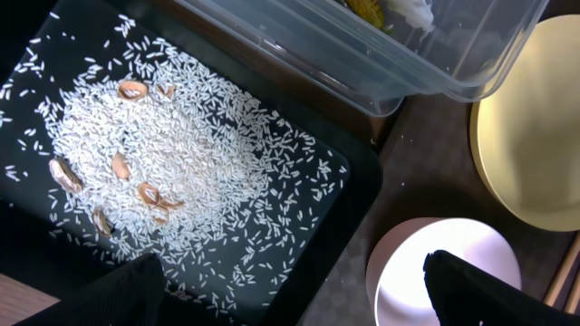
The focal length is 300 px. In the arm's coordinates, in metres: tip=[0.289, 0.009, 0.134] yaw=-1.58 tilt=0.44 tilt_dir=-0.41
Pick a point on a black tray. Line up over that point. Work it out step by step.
Black tray: pixel (324, 245)
Going straight down, the gripper lands at: (259, 196)
Error right in the picture ≈ 0.052 m
Error up in the picture ≈ -0.040 m
Picture right, in the arm's axes = (cos(yaw), sin(yaw)) = (cos(-1.58), sin(-1.58)) = (-0.009, -1.000)
Picture up, in the arm's axes = (-sin(yaw), cos(yaw)) = (1.000, -0.009)
Move = error right × picture right + error up × picture up = 0.052 × (-0.009, -1.000) + (-0.040) × (1.000, -0.009) = (-0.040, -0.052) m
Target = tip + move = (0.289, 0.009) + (-0.040, -0.052) = (0.249, -0.043) m
Distance to move = √((-0.040)² + (-0.052)²) = 0.066 m
Lined up already (within 0.02 m)? 0.066 ≥ 0.02, so no
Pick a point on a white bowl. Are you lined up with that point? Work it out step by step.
White bowl: pixel (464, 231)
Going straight down, the gripper lands at: (259, 196)
Error right in the picture ≈ 0.161 m
Error up in the picture ≈ -0.028 m
Picture right, in the arm's axes = (cos(yaw), sin(yaw)) = (cos(-1.58), sin(-1.58)) = (-0.009, -1.000)
Picture up, in the arm's axes = (-sin(yaw), cos(yaw)) = (1.000, -0.009)
Move = error right × picture right + error up × picture up = 0.161 × (-0.009, -1.000) + (-0.028) × (1.000, -0.009) = (-0.029, -0.161) m
Target = tip + move = (0.289, 0.009) + (-0.029, -0.161) = (0.260, -0.152) m
Distance to move = √((-0.029)² + (-0.161)²) = 0.164 m
Lined up (within 0.02 m)? 0.164 ≥ 0.02, so no
